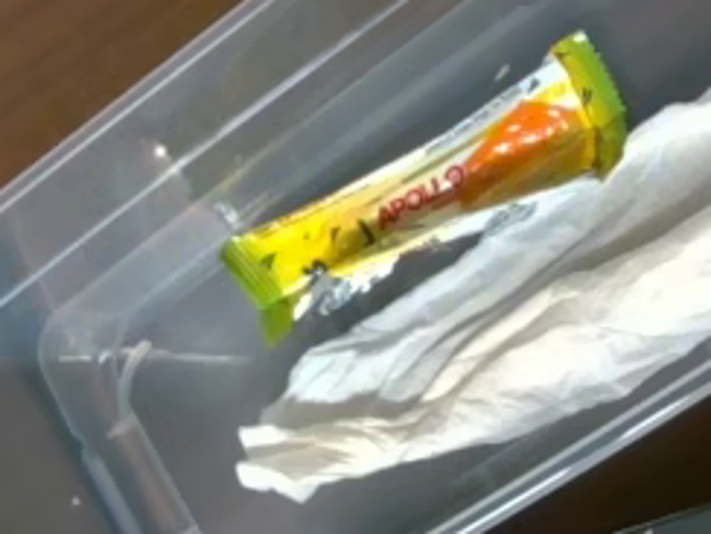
[INFO] the surface at (x=508, y=65) distance from viewpoint: 0.31 m
[INFO] the surface at (x=310, y=386) camera depth: 0.32 m
[INFO] the surface at (x=359, y=86) depth (from camera): 0.33 m
[INFO] the surface at (x=222, y=147) depth estimate: 0.34 m
[INFO] measured depth of the surface at (x=412, y=372): 0.30 m
[INFO] camera range to the surface at (x=444, y=351): 0.30 m
